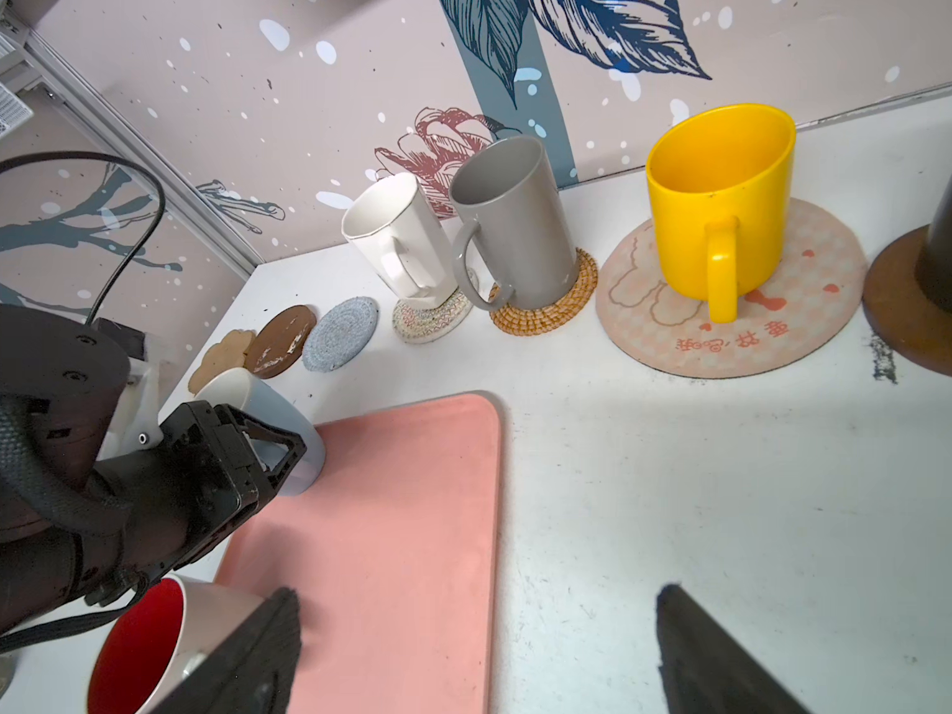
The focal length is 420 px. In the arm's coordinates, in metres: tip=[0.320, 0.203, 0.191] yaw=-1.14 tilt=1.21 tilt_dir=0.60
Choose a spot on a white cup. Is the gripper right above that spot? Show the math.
White cup: pixel (203, 614)
Where the gripper would land: (614, 685)
Gap right in the image ≈ -0.243 m
Gap up in the image ≈ 0.041 m
Image right, in the arm's axes = (cos(yaw), sin(yaw)) = (cos(-1.14), sin(-1.14)) = (0.418, -0.909)
Image up, in the arm's axes = (-sin(yaw), cos(yaw)) = (0.909, 0.418)
Move = gap right * image right + gap up * image up = -0.243 * (0.418, -0.909) + 0.041 * (0.909, 0.418) = (-0.064, 0.238) m
New position = tip + move = (0.320, 0.203) + (-0.064, 0.238) = (0.256, 0.441) m
Length of the move = sqrt((-0.064)^2 + 0.238^2) = 0.246 m
Lined up (within 0.02 m)? 0.246 >= 0.02, so no
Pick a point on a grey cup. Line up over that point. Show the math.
Grey cup: pixel (506, 200)
Where the gripper would land: (614, 685)
Gap right in the image ≈ 0.001 m
Gap up in the image ≈ 0.256 m
Image right, in the arm's axes = (cos(yaw), sin(yaw)) = (cos(-1.14), sin(-1.14)) = (0.418, -0.909)
Image up, in the arm's axes = (-sin(yaw), cos(yaw)) = (0.909, 0.418)
Move = gap right * image right + gap up * image up = 0.001 * (0.418, -0.909) + 0.256 * (0.909, 0.418) = (0.233, 0.106) m
New position = tip + move = (0.320, 0.203) + (0.233, 0.106) = (0.553, 0.309) m
Length of the move = sqrt(0.233^2 + 0.106^2) = 0.256 m
Lined up to begin with (within 0.02 m)? 0.256 >= 0.02, so no
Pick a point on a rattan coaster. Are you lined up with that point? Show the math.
Rattan coaster: pixel (518, 322)
Where the gripper would land: (614, 685)
Gap right in the image ≈ -0.029 m
Gap up in the image ≈ 0.260 m
Image right, in the arm's axes = (cos(yaw), sin(yaw)) = (cos(-1.14), sin(-1.14)) = (0.418, -0.909)
Image up, in the arm's axes = (-sin(yaw), cos(yaw)) = (0.909, 0.418)
Move = gap right * image right + gap up * image up = -0.029 * (0.418, -0.909) + 0.260 * (0.909, 0.418) = (0.224, 0.135) m
New position = tip + move = (0.320, 0.203) + (0.224, 0.135) = (0.544, 0.338) m
Length of the move = sqrt(0.224^2 + 0.135^2) = 0.262 m
Lined up (within 0.02 m)? 0.262 >= 0.02, so no
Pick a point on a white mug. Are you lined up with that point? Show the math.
White mug: pixel (406, 257)
Where the gripper would land: (614, 685)
Gap right in the image ≈ -0.107 m
Gap up in the image ≈ 0.300 m
Image right, in the arm's axes = (cos(yaw), sin(yaw)) = (cos(-1.14), sin(-1.14)) = (0.418, -0.909)
Image up, in the arm's axes = (-sin(yaw), cos(yaw)) = (0.909, 0.418)
Move = gap right * image right + gap up * image up = -0.107 * (0.418, -0.909) + 0.300 * (0.909, 0.418) = (0.228, 0.223) m
New position = tip + move = (0.320, 0.203) + (0.228, 0.223) = (0.548, 0.426) m
Length of the move = sqrt(0.228^2 + 0.223^2) = 0.319 m
Lined up (within 0.02 m)? 0.319 >= 0.02, so no
